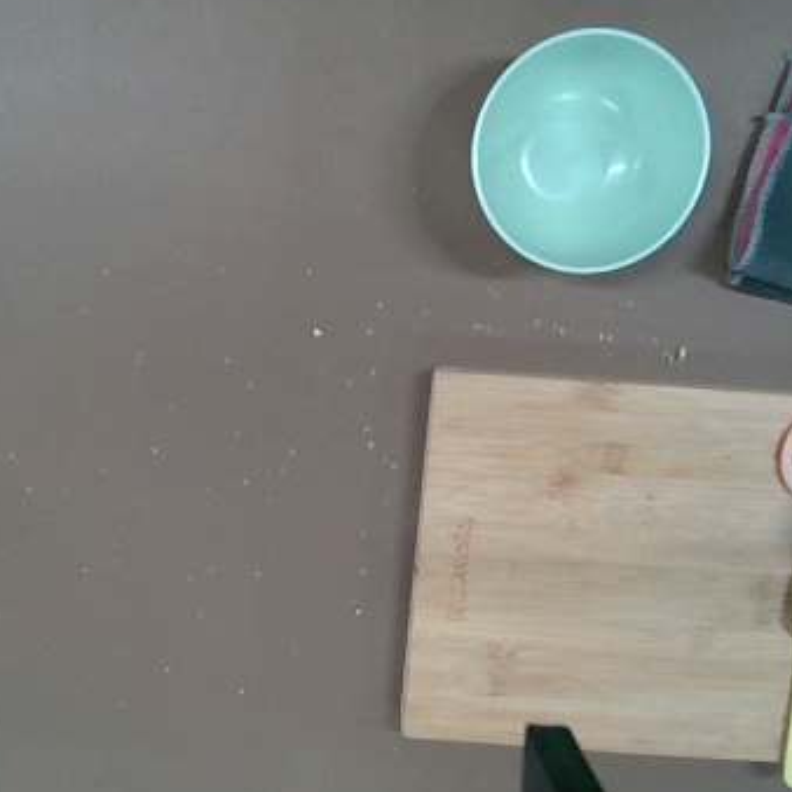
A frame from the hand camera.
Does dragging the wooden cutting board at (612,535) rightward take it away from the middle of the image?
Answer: yes
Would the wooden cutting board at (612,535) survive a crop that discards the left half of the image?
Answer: yes
